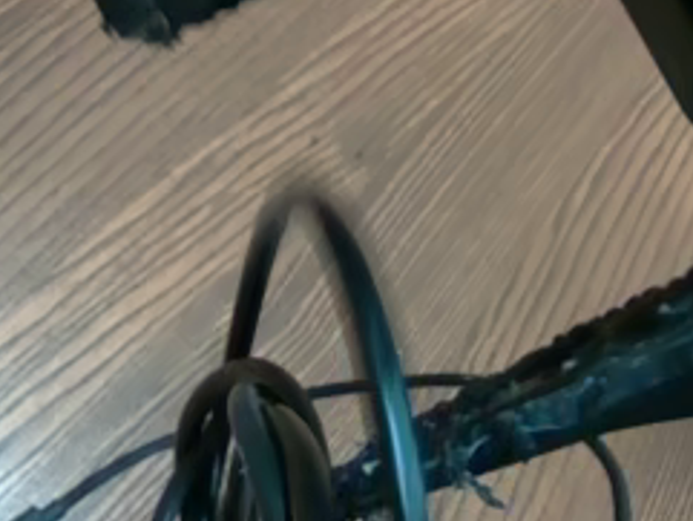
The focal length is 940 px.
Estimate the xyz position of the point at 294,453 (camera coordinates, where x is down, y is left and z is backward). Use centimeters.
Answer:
(2.3, 0.6, -11.0)

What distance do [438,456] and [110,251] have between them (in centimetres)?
33.8

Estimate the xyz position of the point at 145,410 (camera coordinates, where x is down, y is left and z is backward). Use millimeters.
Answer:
(63, 85, -389)

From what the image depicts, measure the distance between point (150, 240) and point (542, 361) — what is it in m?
0.350

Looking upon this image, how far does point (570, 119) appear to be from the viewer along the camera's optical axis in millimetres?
598

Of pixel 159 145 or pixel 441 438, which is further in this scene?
pixel 159 145

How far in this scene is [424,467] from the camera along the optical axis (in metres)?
0.109

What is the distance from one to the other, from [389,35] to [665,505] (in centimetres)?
31.1

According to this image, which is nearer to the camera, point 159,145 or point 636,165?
point 159,145

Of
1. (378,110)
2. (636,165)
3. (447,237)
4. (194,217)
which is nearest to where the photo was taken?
(194,217)

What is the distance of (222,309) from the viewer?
0.430m

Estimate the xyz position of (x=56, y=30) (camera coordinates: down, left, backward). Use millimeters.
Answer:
(-116, 148, -484)

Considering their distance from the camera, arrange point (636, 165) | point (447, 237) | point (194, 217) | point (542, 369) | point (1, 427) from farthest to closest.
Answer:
point (636, 165) → point (447, 237) → point (194, 217) → point (1, 427) → point (542, 369)

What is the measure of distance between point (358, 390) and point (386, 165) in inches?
5.55

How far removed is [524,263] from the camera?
51.5 cm

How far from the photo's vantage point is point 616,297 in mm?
527

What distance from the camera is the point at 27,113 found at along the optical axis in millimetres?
449

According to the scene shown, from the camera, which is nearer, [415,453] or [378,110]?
[415,453]

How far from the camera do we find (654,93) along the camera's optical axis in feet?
2.121

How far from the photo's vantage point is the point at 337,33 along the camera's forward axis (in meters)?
0.560

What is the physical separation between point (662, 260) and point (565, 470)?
0.169 metres

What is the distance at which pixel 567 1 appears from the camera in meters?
0.665

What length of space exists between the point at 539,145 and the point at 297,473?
0.490 meters
